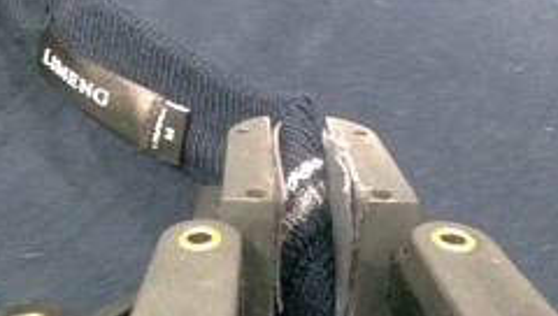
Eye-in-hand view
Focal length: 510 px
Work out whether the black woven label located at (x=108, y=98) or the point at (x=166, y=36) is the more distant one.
The point at (x=166, y=36).

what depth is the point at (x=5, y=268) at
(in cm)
14 cm.

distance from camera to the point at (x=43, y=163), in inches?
7 in.

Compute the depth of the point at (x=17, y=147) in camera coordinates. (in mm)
171 mm.

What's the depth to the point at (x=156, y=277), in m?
0.06 m.

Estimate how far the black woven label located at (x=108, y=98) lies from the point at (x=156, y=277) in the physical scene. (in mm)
102 mm.

